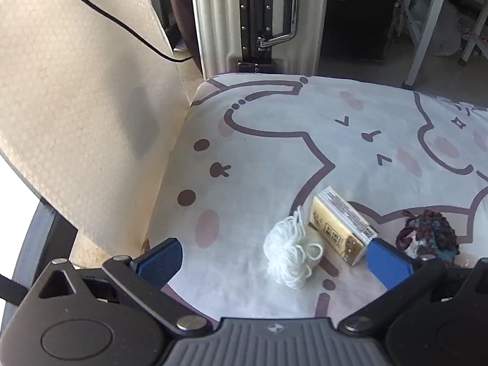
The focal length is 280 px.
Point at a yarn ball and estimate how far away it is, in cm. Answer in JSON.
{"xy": [293, 253], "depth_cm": 25.0}
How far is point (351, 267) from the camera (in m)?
0.286
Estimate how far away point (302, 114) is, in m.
0.425
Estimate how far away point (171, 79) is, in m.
0.402
